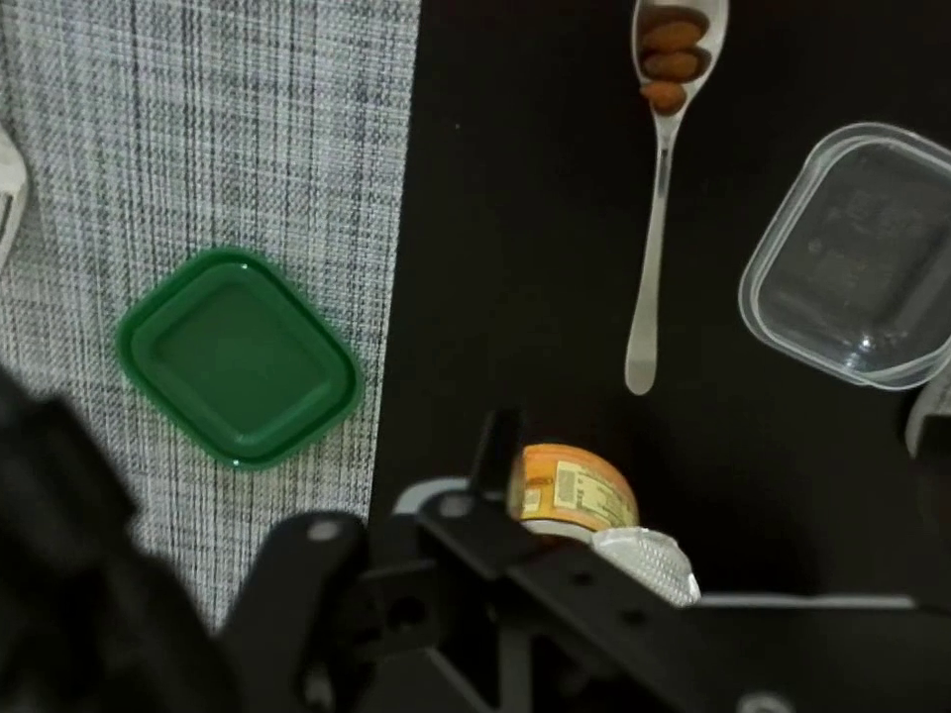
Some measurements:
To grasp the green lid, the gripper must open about 92 millimeters.
